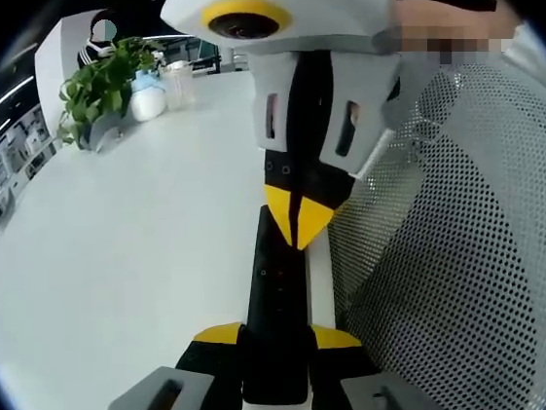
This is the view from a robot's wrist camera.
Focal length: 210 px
Input: Tell me how much more distant the table near (131, 256) is than the spot at pixel (135, 349). Use centimetres. Digits only.
Output: 5.9
Input: I'd like the distance from the camera to the spot at pixel (355, 130). Use centimetres. Digits only.
Output: 8.8
Input: Guess how far the spot at pixel (162, 331) is from the lens. Use centimetres. Digits only.
Output: 11.2
Input: Checking: how far is the remote near (275, 303) from my camera right now? Use centimetres. Digits only.
Output: 11.3
